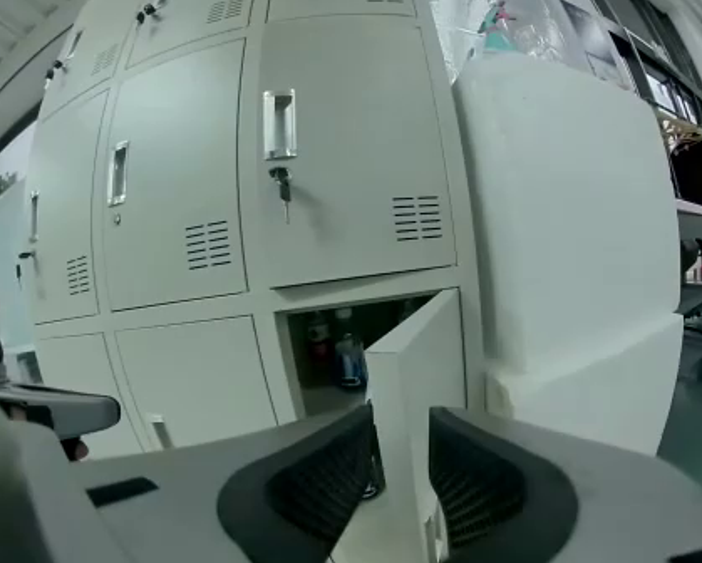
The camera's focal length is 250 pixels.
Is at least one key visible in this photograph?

Yes, it is.

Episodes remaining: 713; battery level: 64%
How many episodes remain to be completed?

There are 713 episodes remaining.

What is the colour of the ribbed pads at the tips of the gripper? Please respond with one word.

Black

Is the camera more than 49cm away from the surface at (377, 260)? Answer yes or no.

no

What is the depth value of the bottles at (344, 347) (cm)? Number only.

50.5

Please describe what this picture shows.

The picture shows a gripper in front of a bank of pale metal lockers, with one lower compartment open and bottles inside it.

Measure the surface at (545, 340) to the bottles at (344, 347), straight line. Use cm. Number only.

36.5

